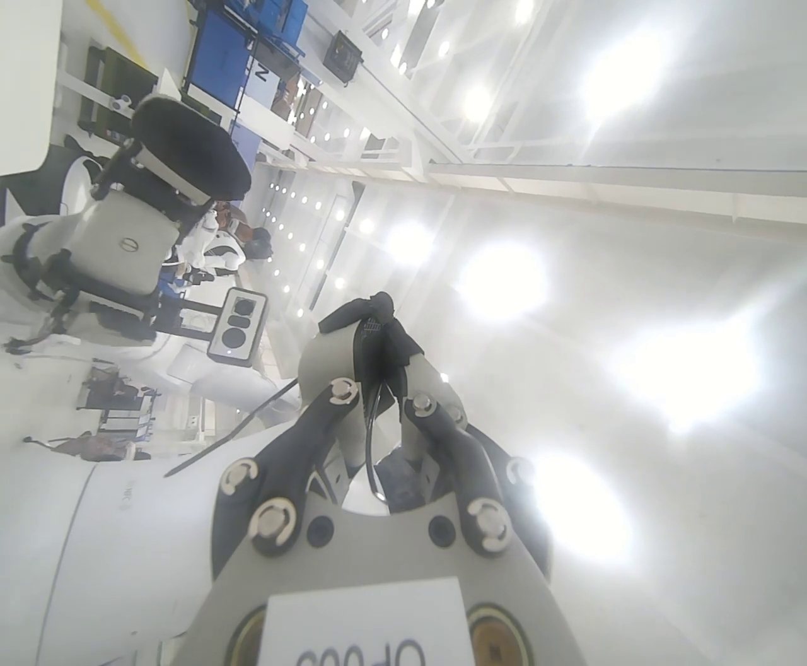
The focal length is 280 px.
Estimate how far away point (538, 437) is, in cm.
354.3
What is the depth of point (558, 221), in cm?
382.7
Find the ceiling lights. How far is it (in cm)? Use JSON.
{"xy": [505, 277], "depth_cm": 411.7}
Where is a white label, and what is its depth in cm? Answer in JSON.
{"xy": [368, 624], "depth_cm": 4.8}
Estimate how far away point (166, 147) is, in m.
0.162
